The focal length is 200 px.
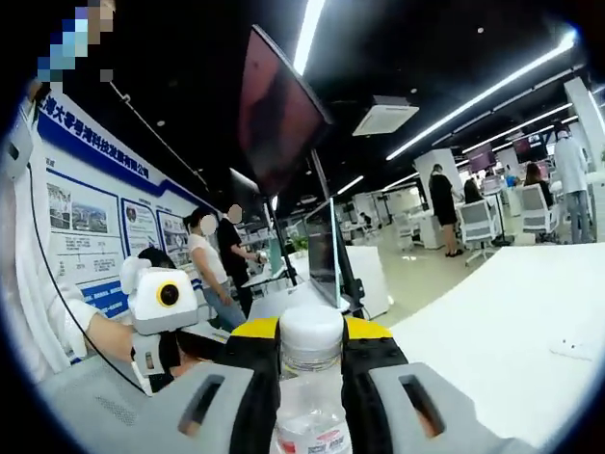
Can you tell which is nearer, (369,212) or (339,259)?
(339,259)

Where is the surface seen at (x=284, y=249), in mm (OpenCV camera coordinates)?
(-129, 160, 1459)

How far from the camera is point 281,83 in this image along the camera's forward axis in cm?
36.1

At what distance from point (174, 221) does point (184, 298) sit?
3102 millimetres

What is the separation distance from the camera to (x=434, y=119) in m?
3.156

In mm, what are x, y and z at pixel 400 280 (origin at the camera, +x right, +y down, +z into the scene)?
(1470, 816, 2731)

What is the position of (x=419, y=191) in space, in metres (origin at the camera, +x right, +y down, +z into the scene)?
(3.380, -1.044, 5.115)

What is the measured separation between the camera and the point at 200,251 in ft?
5.322

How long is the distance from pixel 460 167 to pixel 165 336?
22.037 ft

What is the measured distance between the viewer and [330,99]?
2432mm

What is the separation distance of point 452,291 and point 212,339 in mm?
716

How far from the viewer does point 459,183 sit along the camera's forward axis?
426.6 cm

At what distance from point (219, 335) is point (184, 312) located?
0.045 m

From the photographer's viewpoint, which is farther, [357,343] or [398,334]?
[398,334]

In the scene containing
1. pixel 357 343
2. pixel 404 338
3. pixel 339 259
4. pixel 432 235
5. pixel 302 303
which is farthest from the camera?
pixel 432 235

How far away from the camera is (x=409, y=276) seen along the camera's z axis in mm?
2750

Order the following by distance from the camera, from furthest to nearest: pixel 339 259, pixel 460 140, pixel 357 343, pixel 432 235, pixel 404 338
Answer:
pixel 460 140 > pixel 432 235 > pixel 339 259 > pixel 404 338 > pixel 357 343

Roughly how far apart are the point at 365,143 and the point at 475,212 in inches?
112.48

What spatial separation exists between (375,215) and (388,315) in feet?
12.979

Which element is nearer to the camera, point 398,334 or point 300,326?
point 300,326

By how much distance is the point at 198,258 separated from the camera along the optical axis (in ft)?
5.261

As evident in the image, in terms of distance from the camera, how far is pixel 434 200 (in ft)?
9.312

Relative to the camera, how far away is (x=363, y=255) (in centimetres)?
192.8
